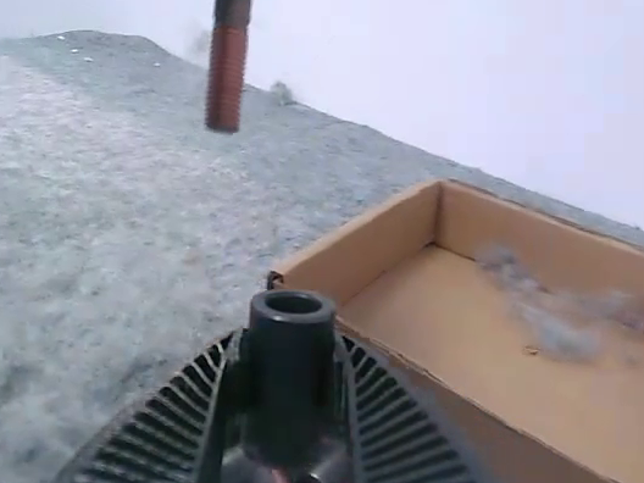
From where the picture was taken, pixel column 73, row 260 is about 304 millimetres away.
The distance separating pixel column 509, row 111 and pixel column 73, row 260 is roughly 348 millimetres.
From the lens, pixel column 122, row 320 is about 267 millimetres away.
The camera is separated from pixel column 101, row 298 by 280 millimetres.
